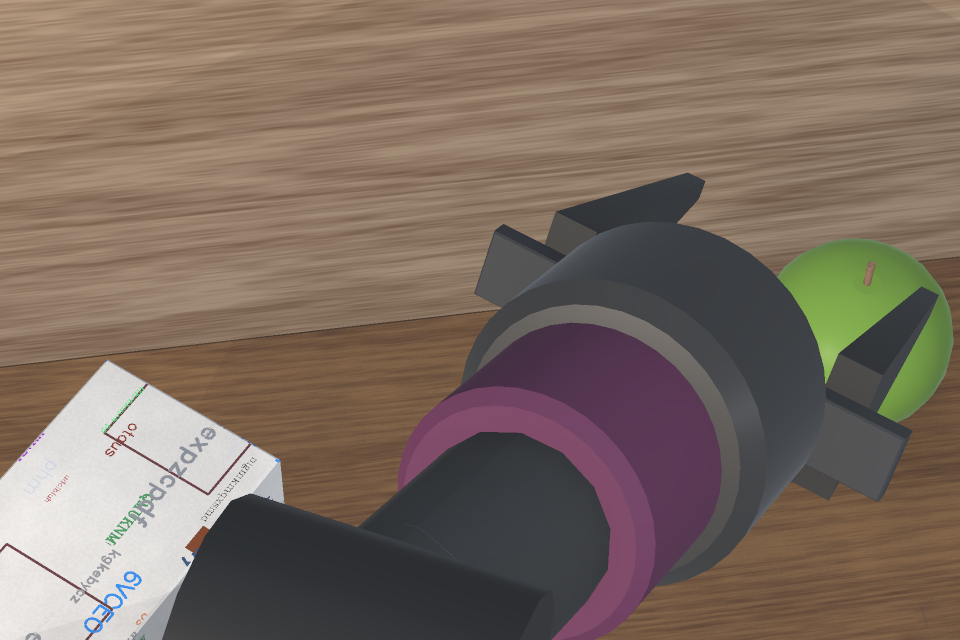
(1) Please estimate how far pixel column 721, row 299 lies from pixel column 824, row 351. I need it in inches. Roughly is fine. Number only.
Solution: 10
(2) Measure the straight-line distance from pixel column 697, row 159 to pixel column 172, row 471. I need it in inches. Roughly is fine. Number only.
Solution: 16
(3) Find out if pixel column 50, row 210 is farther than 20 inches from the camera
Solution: yes
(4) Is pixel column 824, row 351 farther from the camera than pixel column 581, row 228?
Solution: yes
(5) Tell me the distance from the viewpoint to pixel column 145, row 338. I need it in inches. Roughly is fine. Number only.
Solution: 45
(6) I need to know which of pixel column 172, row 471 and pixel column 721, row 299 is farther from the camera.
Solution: pixel column 172, row 471
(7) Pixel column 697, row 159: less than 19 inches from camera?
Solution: no
